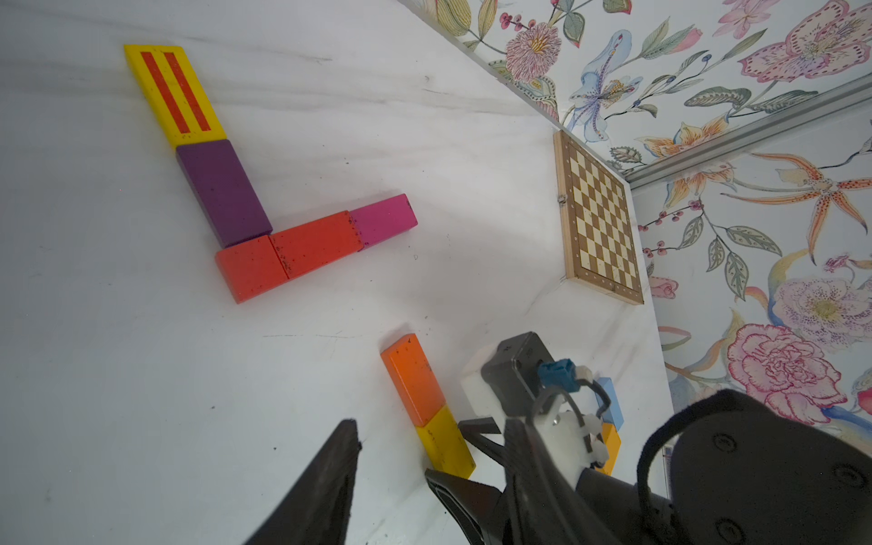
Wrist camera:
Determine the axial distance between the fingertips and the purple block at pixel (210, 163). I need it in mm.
127 millimetres in the pointing direction.
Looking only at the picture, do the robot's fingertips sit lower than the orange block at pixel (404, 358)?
Yes.
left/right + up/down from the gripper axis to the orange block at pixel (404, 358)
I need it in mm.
Go 21 millimetres left and 76 millimetres down.
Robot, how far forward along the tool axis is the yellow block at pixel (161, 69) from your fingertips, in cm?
Around 14.5 centimetres to go.
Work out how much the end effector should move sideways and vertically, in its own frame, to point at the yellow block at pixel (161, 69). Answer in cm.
It's 15.8 centimetres left and 10.3 centimetres up.
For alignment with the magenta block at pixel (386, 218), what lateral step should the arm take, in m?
Maybe 0.038 metres left.
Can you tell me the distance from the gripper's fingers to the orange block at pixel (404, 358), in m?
I'd put it at 0.140 metres.
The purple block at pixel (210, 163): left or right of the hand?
Confirmed: left.
